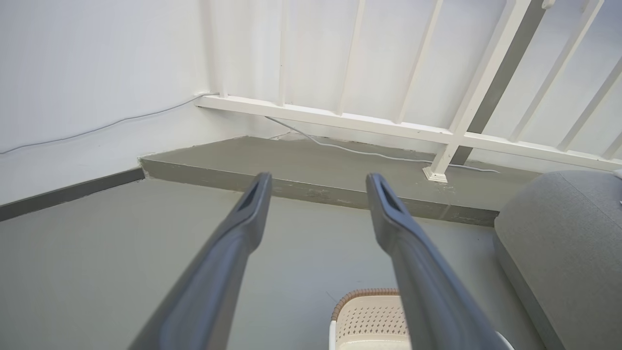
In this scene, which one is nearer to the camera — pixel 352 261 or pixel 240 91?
pixel 352 261

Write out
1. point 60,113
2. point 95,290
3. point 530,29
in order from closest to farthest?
point 95,290
point 60,113
point 530,29

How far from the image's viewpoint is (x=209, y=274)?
0.065 metres

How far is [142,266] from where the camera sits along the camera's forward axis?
0.545 m

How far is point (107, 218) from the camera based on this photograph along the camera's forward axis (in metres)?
0.640

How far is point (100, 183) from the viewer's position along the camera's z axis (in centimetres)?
70.8

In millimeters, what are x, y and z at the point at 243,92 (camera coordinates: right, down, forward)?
(-244, -272, 862)

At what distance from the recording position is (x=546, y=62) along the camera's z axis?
802mm

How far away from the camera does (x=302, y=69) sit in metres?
0.929

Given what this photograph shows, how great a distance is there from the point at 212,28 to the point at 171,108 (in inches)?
10.56

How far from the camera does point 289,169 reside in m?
0.809

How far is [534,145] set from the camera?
0.776 metres

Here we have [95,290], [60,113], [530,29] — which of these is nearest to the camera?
[95,290]

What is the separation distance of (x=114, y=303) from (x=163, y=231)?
0.193 metres

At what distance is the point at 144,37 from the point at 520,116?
1324mm

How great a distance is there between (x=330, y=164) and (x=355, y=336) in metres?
0.532

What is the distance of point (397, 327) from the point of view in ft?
1.542

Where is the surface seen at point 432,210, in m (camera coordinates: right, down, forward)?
(0.400, 0.144, 0.770)

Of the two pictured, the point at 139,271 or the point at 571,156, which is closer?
the point at 139,271

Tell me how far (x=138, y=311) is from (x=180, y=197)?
1.124 ft

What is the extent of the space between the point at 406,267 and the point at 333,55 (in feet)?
3.088

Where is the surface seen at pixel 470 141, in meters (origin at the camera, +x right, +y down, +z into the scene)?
(0.528, -0.083, 0.770)
